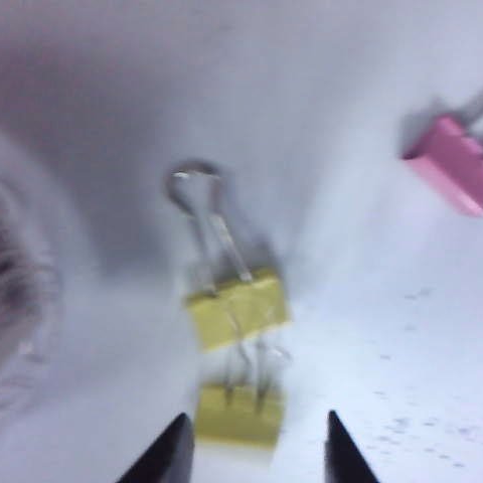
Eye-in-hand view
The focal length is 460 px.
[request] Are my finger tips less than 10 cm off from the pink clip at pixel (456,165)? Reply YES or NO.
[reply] YES
